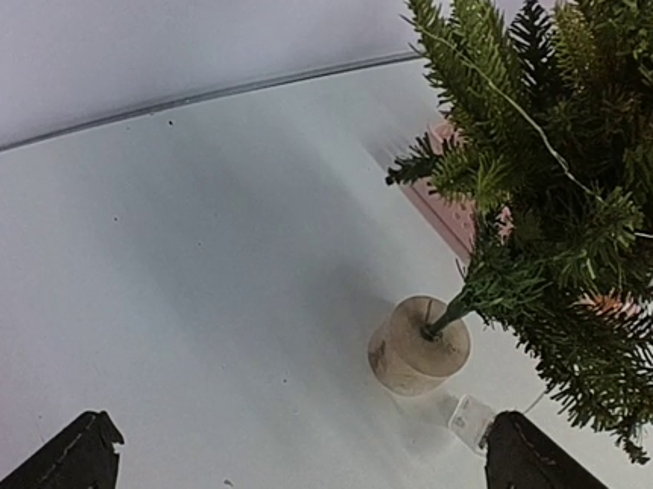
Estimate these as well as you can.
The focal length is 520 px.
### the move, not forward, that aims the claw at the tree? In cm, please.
Relative to where the gripper currently aims, the tree lies 11.5 cm to the right and 3.5 cm up.

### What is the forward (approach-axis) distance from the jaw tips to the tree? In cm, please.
In the gripper's forward direction, the gap from the tips to the tree measures 11.1 cm.

